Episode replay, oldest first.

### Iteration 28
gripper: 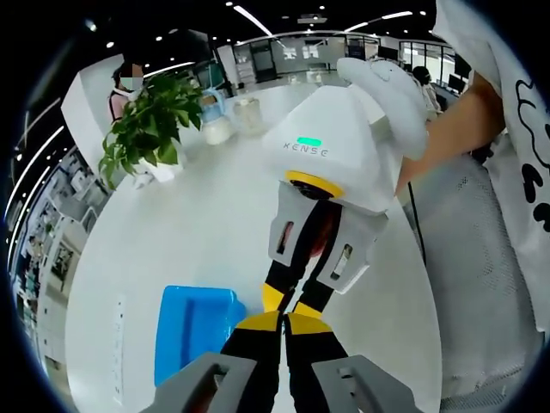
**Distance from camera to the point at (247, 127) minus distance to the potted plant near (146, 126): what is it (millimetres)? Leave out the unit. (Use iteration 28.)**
232

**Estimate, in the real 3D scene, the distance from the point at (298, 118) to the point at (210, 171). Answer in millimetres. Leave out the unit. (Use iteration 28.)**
479


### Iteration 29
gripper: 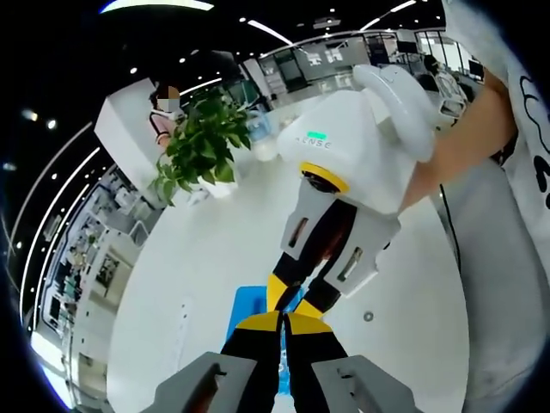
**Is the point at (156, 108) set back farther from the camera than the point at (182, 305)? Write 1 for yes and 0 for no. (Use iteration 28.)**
1

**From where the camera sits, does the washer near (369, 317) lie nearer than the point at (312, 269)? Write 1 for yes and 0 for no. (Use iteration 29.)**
0

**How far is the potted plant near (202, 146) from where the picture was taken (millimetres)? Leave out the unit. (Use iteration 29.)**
442

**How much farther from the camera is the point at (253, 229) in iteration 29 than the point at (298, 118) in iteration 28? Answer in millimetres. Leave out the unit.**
407

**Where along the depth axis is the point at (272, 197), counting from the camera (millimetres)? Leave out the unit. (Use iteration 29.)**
533

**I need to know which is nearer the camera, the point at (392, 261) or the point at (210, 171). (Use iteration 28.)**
point at (392, 261)

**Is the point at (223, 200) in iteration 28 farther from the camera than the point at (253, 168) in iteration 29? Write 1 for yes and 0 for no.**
0

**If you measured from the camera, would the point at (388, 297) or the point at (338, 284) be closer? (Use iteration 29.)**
point at (338, 284)

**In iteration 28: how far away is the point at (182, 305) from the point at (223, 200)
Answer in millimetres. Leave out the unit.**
244

